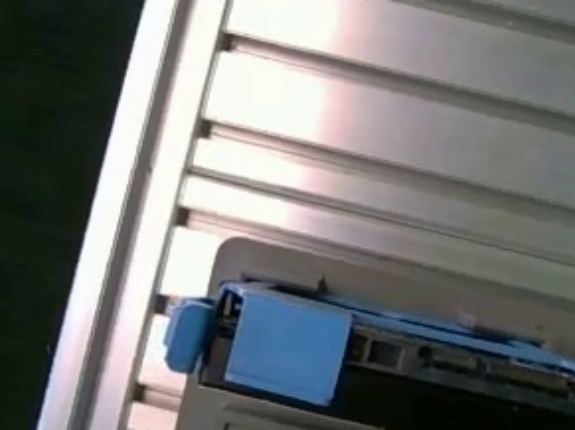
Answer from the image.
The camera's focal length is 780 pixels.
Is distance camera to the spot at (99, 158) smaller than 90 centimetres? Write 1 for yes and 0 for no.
0
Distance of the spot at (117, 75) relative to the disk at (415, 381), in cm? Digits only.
103.1
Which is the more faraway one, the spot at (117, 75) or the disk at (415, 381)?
spot at (117, 75)
